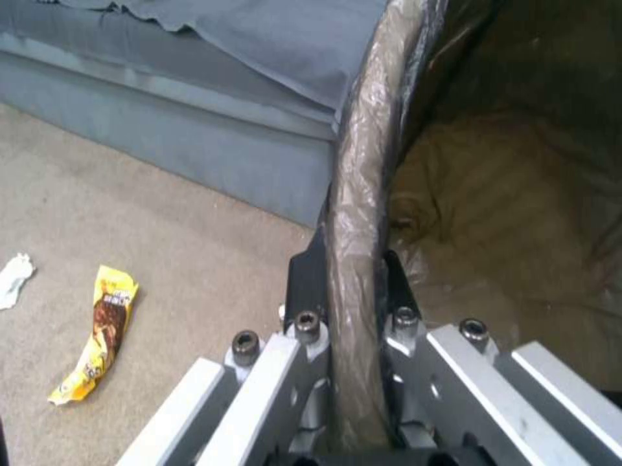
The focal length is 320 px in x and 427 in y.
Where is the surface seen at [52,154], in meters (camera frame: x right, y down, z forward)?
(-0.753, -0.184, 0.917)

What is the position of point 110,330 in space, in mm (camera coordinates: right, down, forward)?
(-340, 118, 537)

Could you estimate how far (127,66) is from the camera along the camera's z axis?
2.270 ft

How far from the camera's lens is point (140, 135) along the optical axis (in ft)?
2.75

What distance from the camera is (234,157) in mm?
702

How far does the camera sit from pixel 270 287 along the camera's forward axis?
626mm

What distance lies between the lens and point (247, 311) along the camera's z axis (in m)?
0.59

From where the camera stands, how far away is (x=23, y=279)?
2.043 ft

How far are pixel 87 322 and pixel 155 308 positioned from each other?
0.11 meters

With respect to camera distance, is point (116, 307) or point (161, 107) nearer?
point (116, 307)

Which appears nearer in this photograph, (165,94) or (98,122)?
(165,94)

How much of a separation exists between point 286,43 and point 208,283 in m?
0.37

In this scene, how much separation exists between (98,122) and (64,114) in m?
0.18

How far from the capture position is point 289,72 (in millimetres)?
513

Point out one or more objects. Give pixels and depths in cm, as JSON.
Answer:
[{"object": "yellow wrapper", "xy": [97, 337], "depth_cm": 52.3}]

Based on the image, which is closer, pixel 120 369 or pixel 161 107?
pixel 120 369

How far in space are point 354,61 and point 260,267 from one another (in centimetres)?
34.8

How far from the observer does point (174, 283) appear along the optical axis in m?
0.64
